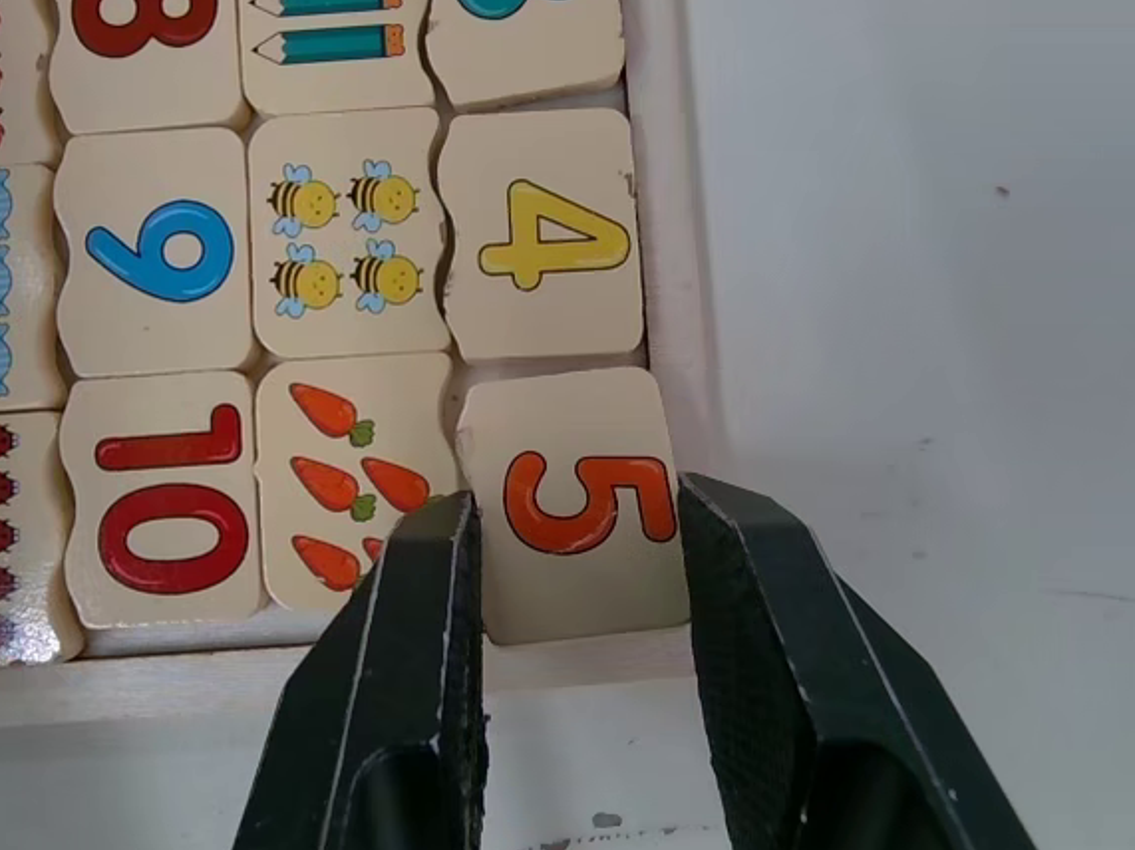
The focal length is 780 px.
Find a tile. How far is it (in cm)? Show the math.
Position in the image: (563, 453)
Endpoints: (555, 375), (585, 635)
Size in the image = sqrt((585 - 555)^2 + (635 - 375)^2) = 262 px
Real size ≈ 3.4 cm
Depth = focal length * real size / size in the image = 780 * 3.4 / 262 = 10.1 cm
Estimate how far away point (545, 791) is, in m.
0.11
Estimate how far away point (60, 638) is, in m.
0.11
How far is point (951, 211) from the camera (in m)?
0.11
